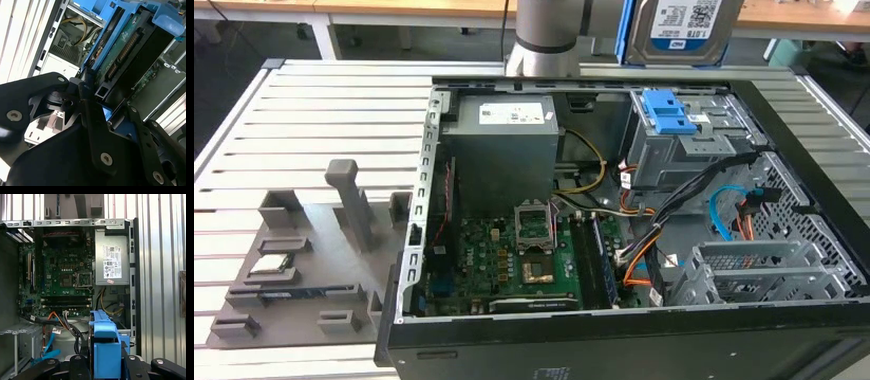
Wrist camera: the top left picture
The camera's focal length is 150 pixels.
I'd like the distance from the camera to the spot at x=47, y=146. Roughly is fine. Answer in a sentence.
The camera sees the spot at x=47, y=146 at a depth of 64 millimetres.
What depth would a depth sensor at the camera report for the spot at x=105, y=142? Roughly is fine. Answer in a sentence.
From the look of it, the spot at x=105, y=142 is 72 millimetres from the camera.
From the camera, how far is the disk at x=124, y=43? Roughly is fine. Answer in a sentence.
The disk at x=124, y=43 has a depth from the camera of 119 millimetres.
